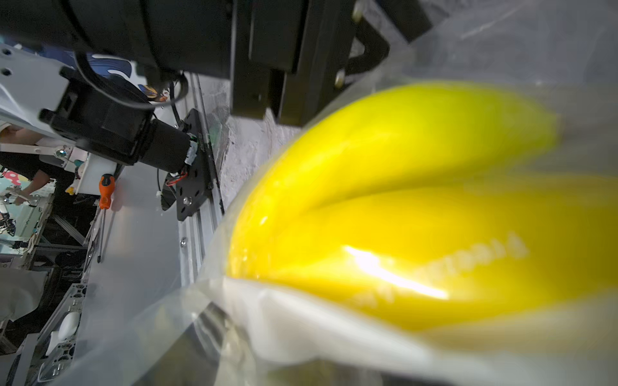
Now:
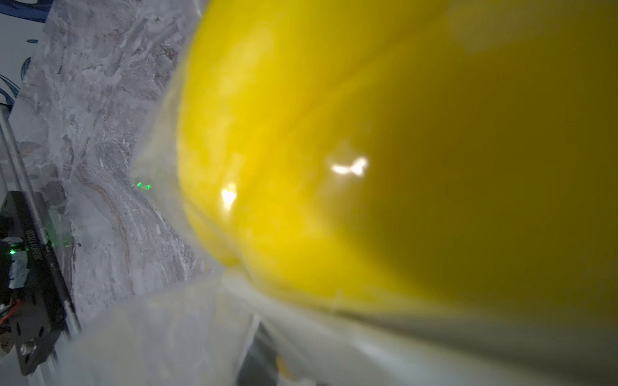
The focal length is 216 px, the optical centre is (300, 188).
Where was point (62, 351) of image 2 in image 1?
[204, 212]
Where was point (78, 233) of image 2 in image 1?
[233, 136]
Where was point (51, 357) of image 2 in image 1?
[196, 214]
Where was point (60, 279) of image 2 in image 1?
[213, 165]
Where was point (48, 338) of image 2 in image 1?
[199, 198]
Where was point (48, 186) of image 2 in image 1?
[217, 109]
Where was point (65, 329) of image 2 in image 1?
[210, 197]
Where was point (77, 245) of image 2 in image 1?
[231, 143]
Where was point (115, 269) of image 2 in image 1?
[257, 158]
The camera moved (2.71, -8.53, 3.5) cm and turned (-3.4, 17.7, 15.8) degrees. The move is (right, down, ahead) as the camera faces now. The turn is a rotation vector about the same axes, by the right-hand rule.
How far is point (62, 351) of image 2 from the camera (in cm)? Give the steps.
Match in image 1: (204, 212)
Lens distortion: small, but non-square pixels can throw off triangulation
Estimated depth ~ 20.2 cm
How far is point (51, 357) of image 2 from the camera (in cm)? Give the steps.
Match in image 1: (196, 214)
Lens distortion: small, but non-square pixels can throw off triangulation
Estimated depth ~ 20.9 cm
